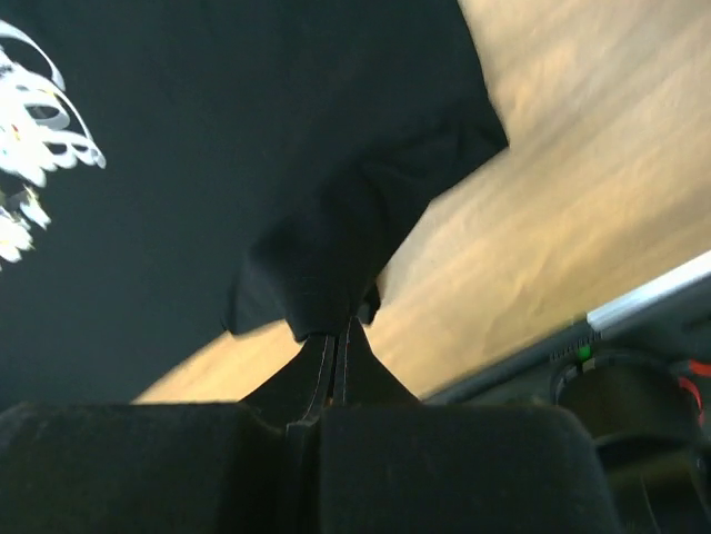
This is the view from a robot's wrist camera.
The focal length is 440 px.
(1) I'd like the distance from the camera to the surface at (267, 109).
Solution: Estimated at 0.230 metres.
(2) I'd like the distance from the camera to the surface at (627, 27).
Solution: Estimated at 0.171 metres.
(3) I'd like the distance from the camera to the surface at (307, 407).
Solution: Estimated at 0.076 metres.
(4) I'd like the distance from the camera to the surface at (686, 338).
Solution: Estimated at 0.224 metres.
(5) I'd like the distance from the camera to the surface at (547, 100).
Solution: Estimated at 0.191 metres.
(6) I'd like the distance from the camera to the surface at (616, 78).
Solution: Estimated at 0.180 metres.
